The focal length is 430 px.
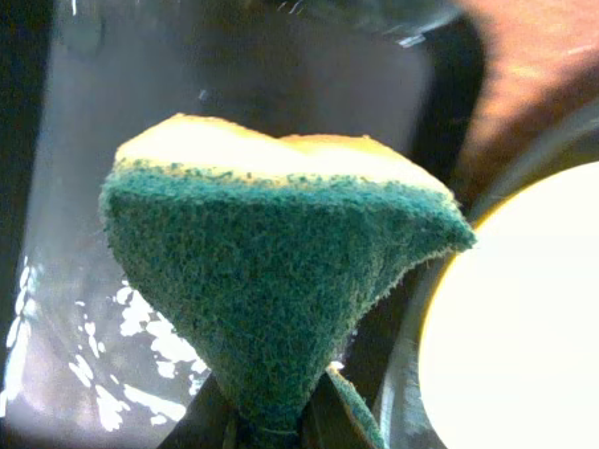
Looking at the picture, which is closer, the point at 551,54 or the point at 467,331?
the point at 551,54

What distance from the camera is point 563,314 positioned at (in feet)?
0.81

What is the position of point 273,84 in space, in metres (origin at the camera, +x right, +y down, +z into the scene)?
(-0.012, -0.064, 0.196)

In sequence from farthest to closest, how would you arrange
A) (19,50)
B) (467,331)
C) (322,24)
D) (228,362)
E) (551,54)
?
(467,331), (551,54), (322,24), (19,50), (228,362)

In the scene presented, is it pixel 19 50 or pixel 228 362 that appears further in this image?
pixel 19 50

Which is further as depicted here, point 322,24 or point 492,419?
point 492,419

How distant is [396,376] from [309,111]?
5.84 inches

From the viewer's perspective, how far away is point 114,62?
0.18m

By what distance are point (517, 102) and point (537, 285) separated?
0.318 feet

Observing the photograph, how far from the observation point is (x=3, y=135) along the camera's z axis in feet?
0.54

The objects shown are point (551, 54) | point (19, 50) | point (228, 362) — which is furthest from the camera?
point (551, 54)

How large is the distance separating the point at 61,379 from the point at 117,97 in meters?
0.15

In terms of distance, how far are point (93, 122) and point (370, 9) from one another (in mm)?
133

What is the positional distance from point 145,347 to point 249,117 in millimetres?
129

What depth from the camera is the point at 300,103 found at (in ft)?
0.66

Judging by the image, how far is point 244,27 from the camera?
18.8 centimetres

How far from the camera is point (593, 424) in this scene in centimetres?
27.0

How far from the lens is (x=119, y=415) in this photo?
22.5 centimetres

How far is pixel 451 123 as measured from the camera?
0.638 feet

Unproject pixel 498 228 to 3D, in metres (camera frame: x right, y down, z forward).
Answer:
(0.099, 0.002, 0.221)

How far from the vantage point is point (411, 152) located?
0.698 feet

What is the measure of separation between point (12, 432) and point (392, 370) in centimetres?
20.6

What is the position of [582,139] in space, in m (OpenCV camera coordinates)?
(0.140, -0.042, 0.222)
